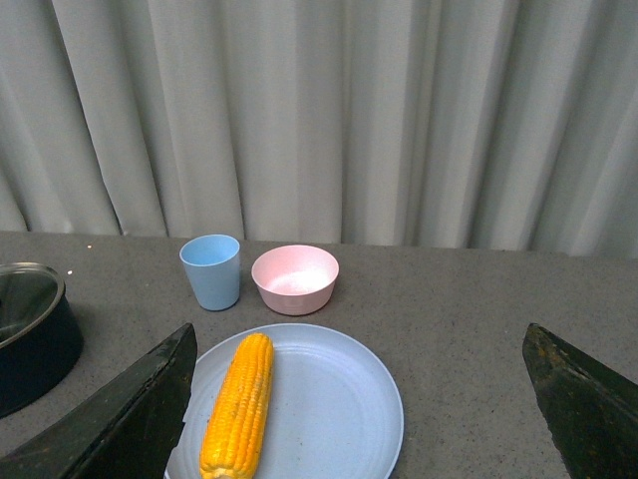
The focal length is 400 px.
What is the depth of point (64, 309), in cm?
44.5
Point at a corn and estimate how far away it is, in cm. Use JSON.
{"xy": [231, 446], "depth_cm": 31.9}
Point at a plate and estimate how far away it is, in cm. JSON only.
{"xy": [335, 413], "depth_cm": 39.8}
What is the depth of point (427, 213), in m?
0.703
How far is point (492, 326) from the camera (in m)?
0.512
